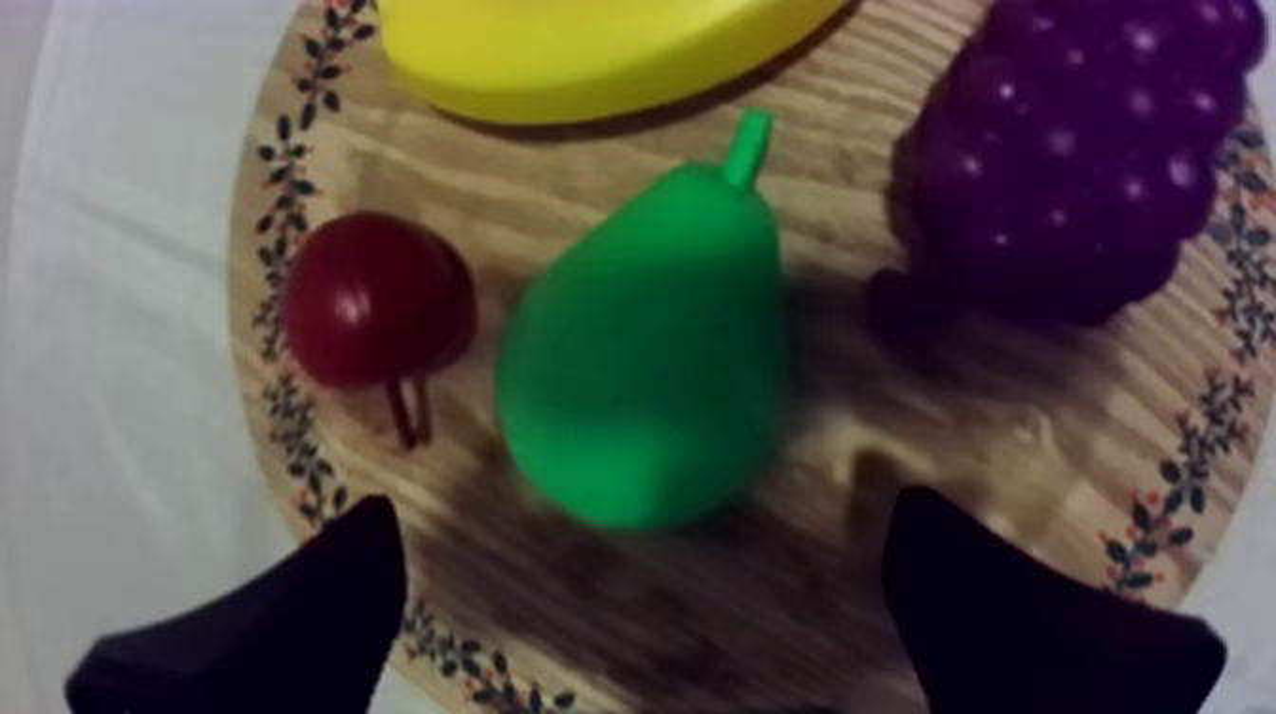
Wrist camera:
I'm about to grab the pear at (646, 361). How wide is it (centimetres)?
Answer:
Somewhere near 6.0 cm.
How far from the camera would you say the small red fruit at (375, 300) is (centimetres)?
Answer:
Roughly 18.1 cm.
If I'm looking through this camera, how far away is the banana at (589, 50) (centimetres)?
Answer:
It's about 16.4 cm away.
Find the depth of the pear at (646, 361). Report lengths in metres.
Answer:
Its depth is about 0.143 m.
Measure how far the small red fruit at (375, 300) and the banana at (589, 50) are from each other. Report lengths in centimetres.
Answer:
Around 8.3 cm.
